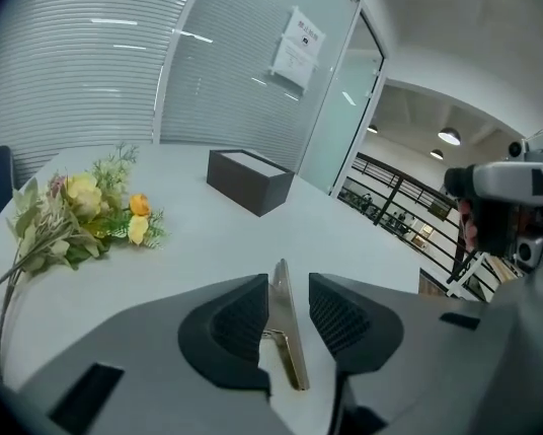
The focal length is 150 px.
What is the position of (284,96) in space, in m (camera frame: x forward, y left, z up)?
(0.828, -0.065, 0.791)

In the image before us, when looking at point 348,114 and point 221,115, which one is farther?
point 348,114

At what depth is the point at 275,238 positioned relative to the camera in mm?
307

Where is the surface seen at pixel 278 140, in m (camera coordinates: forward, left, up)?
(1.029, -0.039, 0.560)

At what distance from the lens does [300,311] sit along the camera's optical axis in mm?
191

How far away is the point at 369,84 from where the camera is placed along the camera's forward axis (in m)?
1.256

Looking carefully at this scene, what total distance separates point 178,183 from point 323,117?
1.271 metres

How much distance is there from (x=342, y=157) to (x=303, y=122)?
1.071 m

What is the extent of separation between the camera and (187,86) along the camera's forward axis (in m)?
0.526

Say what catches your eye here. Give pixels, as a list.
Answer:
- metal clip (284, 325)

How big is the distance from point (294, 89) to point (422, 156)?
18.728ft

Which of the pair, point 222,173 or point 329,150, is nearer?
point 222,173

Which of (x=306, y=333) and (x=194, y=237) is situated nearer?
(x=306, y=333)

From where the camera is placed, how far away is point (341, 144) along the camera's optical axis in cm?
165.5

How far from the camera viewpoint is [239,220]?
32.6 centimetres

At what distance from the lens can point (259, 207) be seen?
0.341 metres

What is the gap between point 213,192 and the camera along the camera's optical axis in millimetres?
391

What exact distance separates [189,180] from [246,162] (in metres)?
0.169
